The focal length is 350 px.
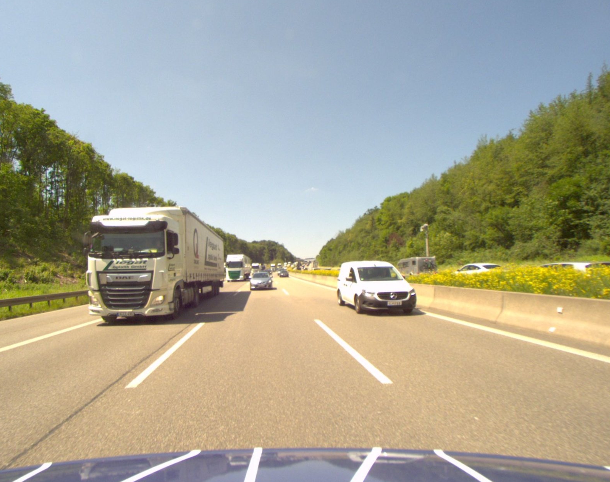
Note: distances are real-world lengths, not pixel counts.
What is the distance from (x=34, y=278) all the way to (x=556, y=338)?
35.2m

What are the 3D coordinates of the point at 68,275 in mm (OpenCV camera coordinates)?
(-26806, 3801, 36049)

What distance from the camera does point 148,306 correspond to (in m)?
9.79

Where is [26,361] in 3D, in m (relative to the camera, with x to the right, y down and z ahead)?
(-5.56, 2.38, 6.10)

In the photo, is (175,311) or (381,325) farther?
(175,311)

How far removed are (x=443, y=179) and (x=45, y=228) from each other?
7878 centimetres

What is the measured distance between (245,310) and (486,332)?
857 cm

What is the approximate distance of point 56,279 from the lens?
1217 inches

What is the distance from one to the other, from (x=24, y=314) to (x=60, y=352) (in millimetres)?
8953

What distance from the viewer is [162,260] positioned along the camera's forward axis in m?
9.98

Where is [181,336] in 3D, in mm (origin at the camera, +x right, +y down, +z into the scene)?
(-3339, 2537, 8786)

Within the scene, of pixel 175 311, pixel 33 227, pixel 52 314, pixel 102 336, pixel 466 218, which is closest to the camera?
pixel 102 336

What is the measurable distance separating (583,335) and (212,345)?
7.28 m

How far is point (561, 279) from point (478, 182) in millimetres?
65215

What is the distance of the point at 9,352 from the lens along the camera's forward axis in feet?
22.6

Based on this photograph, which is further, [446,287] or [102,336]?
[446,287]

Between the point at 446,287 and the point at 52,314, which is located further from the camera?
the point at 52,314

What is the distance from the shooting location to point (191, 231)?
1385cm

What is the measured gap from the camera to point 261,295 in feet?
74.7

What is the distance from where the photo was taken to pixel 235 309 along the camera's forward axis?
14635 millimetres

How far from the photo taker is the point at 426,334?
8904mm

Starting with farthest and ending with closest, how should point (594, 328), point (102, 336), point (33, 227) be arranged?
point (33, 227) → point (102, 336) → point (594, 328)

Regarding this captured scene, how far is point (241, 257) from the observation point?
50.0 meters
